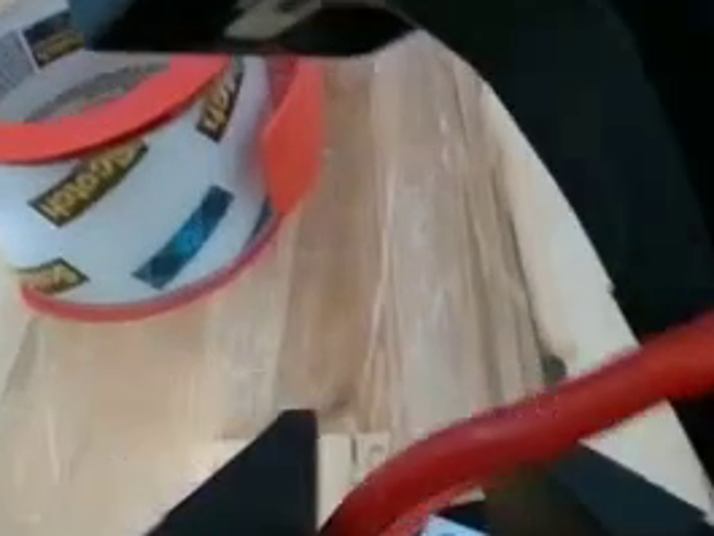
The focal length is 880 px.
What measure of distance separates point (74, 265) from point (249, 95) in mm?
59

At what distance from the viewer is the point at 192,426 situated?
0.197 meters

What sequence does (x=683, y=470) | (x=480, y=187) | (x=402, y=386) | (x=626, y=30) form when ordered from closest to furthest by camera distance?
(x=626, y=30), (x=683, y=470), (x=402, y=386), (x=480, y=187)

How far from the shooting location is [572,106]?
0.243 ft

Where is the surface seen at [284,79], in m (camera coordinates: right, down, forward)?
(-0.018, -0.047, 0.219)

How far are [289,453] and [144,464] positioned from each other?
0.113 m

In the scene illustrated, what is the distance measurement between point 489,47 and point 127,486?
0.467ft

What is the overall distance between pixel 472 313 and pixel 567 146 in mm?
138

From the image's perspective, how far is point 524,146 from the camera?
25.4 centimetres

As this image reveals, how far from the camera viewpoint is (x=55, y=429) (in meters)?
0.200

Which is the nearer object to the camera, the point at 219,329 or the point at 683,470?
the point at 683,470

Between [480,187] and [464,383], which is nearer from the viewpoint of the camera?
[464,383]

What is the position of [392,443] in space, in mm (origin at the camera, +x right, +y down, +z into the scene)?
(7, 38, 189)

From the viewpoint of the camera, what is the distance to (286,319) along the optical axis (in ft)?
0.714

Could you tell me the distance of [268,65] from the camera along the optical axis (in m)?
0.216

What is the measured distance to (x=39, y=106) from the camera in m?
0.242

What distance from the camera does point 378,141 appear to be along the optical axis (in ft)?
0.863

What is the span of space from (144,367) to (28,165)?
0.185 feet

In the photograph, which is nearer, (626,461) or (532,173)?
(626,461)

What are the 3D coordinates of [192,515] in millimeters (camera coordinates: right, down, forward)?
(-14, 21, 74)

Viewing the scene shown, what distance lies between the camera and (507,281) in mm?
219

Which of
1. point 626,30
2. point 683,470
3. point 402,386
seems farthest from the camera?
point 402,386

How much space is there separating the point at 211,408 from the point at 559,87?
0.471 ft
